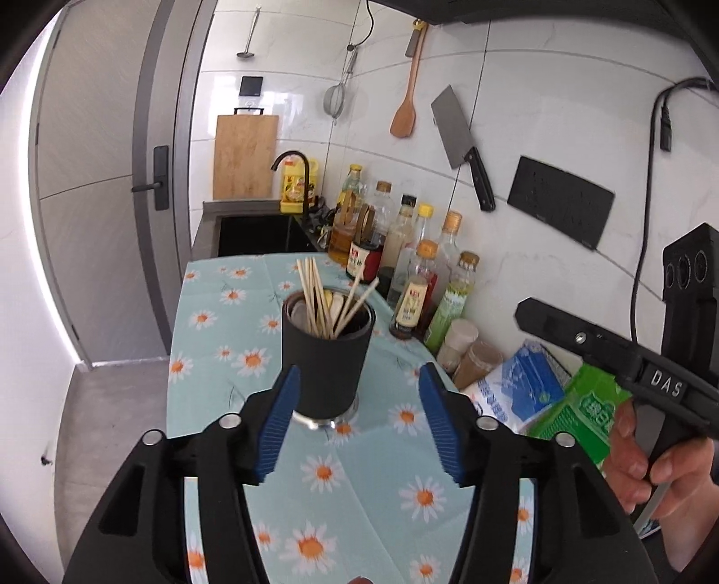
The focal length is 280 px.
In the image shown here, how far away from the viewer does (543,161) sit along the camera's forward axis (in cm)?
32.1

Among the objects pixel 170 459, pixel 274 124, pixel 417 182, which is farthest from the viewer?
pixel 274 124

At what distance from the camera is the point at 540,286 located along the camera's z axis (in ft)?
1.209

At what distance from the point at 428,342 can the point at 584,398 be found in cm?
32.0

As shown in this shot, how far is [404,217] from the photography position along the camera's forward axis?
58.8 centimetres

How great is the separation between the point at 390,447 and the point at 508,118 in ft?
1.843

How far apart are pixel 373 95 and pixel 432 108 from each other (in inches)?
13.47

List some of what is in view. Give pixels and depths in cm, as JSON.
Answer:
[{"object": "black utensil holder", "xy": [326, 359], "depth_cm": 29.0}, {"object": "light-blue daisy-print cloth", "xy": [224, 323], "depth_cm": 49.4}]

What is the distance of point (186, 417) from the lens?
31.2 cm

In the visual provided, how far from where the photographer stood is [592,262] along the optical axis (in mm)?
283

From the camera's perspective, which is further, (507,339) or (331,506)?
(507,339)

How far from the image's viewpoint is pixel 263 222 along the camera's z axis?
1.086 m

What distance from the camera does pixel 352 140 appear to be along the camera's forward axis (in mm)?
882

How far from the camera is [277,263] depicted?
2.384 ft

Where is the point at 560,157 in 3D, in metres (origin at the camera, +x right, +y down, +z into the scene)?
(0.294, -0.212, 0.292)

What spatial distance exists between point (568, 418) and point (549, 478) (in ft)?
1.149

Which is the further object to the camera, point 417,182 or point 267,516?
point 417,182

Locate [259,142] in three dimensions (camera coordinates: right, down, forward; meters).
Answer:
(-0.415, -0.642, 0.940)
